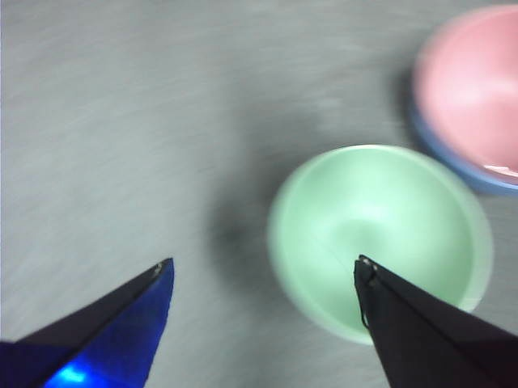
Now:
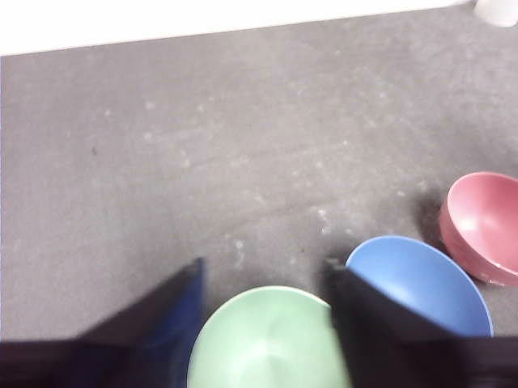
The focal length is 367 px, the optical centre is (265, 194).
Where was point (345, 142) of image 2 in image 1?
out of view
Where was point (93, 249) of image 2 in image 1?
[169, 111]
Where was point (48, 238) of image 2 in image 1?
[127, 100]
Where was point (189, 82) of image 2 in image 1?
out of view
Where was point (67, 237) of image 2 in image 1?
[144, 99]
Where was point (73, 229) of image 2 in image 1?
[149, 91]
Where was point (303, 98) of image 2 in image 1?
out of view
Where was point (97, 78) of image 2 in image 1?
out of view
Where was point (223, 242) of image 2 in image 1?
[304, 102]
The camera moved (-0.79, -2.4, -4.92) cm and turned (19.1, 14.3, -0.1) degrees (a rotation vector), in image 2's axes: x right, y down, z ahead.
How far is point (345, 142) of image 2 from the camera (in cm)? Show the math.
In image 1: out of view, so can't triangulate
Estimated depth ≈ 60.3 cm
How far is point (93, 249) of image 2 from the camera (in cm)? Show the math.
In image 1: (169, 111)
Lens distortion: small
Without the rotation = (169, 111) rotated by (-19.1, -14.3, 0.1) degrees = (64, 233)
Disparity in x = 64 − 93 = -29 px
Pixels from centre = 64 − 265 = -201 px
Depth = (focal length × move right − pixels from centre × move ahead) / disparity = (367 × (-0.79) − (-201) × (-4.92)) / (-29) = (-289.93 − 988.92) / (-29) = -1278.85 / (-29) = 44.1 cm
